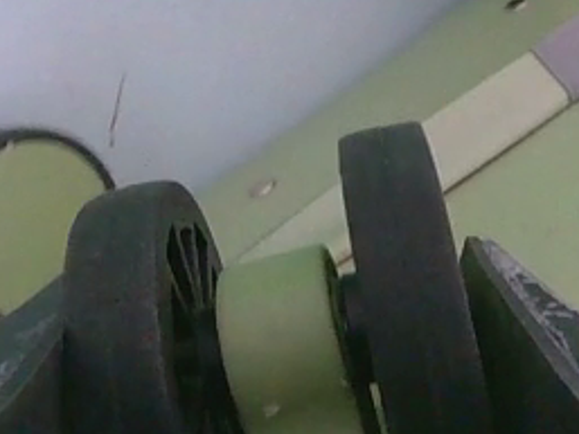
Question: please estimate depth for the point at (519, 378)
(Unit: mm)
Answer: Approx. 99 mm.

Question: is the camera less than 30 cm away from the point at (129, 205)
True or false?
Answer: True.

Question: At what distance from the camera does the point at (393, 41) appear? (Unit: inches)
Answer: Approx. 13.5 in.

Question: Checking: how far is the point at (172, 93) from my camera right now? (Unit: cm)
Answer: Approx. 30.2 cm.

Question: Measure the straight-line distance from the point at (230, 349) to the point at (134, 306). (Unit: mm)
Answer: Approx. 15 mm.

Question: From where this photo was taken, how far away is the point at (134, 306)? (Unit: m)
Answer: Approx. 0.107 m.

